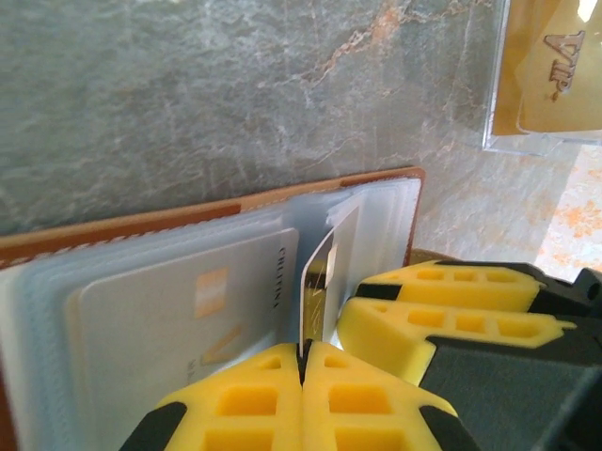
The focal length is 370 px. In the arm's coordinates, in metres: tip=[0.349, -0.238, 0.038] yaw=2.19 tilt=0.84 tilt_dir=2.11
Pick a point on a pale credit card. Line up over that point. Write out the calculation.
Pale credit card: at (179, 315)
Going straight down, the gripper lands at: (264, 337)
Offset right in the picture ≈ -0.021 m
Offset up in the picture ≈ 0.021 m
Picture right, in the arm's axes = (cos(yaw), sin(yaw)) = (cos(2.19), sin(2.19)) = (-0.580, 0.814)
Picture up, in the arm's axes = (-sin(yaw), cos(yaw)) = (-0.814, -0.580)
Move = offset right × picture right + offset up × picture up = -0.021 × (-0.580, 0.814) + 0.021 × (-0.814, -0.580) = (-0.005, -0.029) m
New position = tip + move = (0.349, -0.238) + (-0.005, -0.029) = (0.344, -0.267) m
Length of the move = √((-0.005)² + (-0.029)²) = 0.029 m
Lined up already (within 0.02 m)? 0.029 ≥ 0.02, so no
